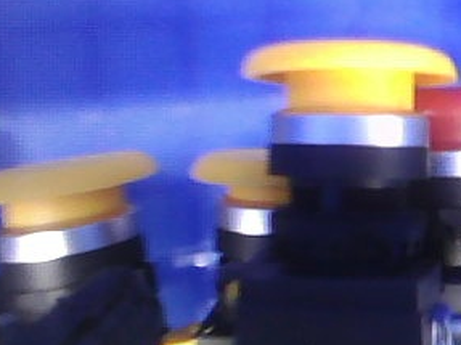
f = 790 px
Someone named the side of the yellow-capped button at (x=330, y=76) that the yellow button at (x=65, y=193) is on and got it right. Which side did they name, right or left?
left
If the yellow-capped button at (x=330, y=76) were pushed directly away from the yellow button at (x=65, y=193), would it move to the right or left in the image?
right
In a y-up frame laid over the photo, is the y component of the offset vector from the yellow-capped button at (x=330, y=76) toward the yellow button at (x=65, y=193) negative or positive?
negative
